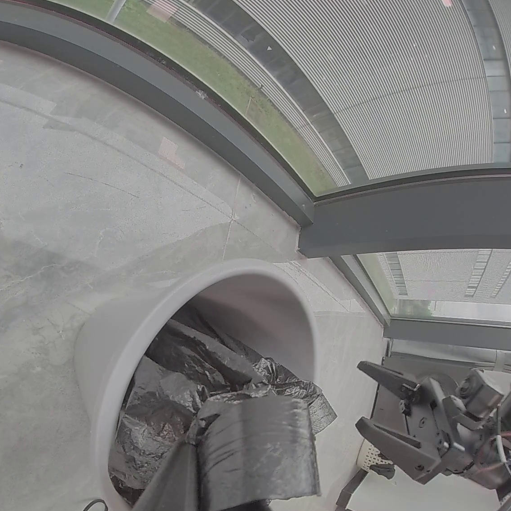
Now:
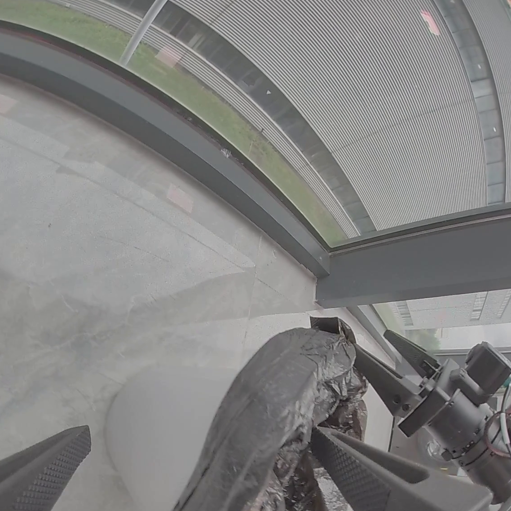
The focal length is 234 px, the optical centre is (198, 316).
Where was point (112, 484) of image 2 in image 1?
[82, 414]
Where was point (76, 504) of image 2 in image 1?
[47, 433]
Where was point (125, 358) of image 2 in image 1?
[94, 288]
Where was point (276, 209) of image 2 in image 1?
[256, 151]
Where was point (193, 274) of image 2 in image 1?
[164, 211]
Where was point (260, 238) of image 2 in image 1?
[239, 181]
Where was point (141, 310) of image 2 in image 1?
[109, 244]
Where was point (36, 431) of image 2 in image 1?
[8, 359]
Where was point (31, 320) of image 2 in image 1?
[3, 253]
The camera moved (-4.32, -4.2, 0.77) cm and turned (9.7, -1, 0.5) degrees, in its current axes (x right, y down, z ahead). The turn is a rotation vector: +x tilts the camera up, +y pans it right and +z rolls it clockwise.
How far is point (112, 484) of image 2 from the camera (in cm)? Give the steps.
In image 1: (82, 414)
Lens distortion: too large to triangulate
Depth ≈ 27.9 cm
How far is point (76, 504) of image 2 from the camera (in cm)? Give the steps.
In image 1: (47, 433)
Lens distortion: too large to triangulate
Depth ≈ 24.4 cm
